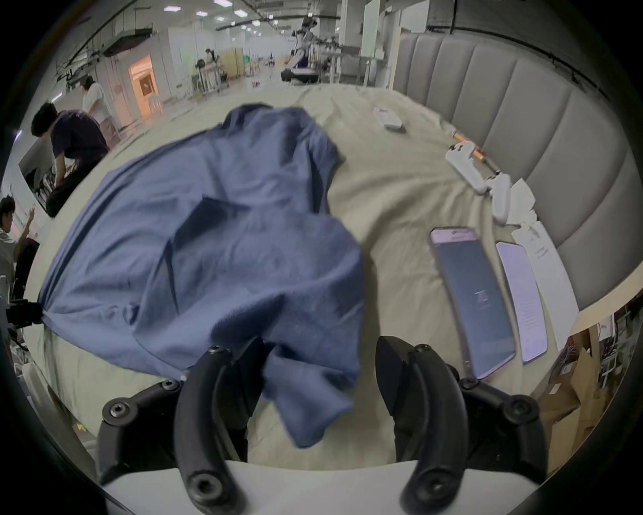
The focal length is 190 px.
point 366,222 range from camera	0.191 m
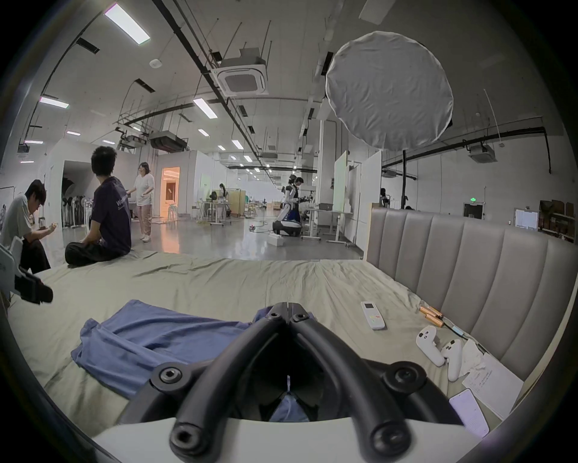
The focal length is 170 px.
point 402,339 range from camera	0.345 m
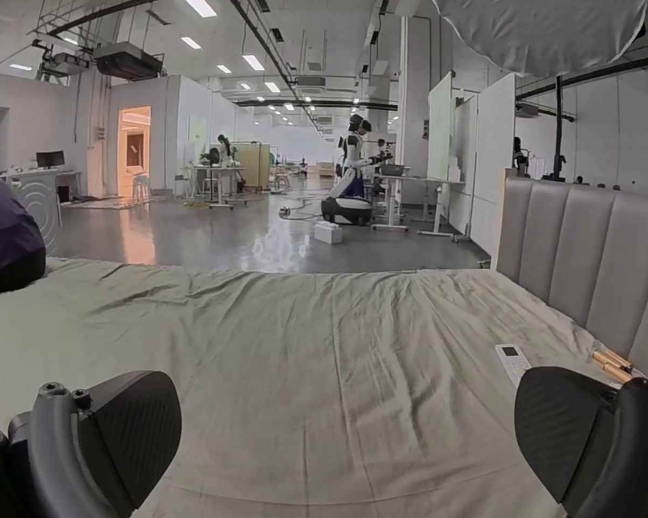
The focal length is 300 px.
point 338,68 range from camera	6.707 m
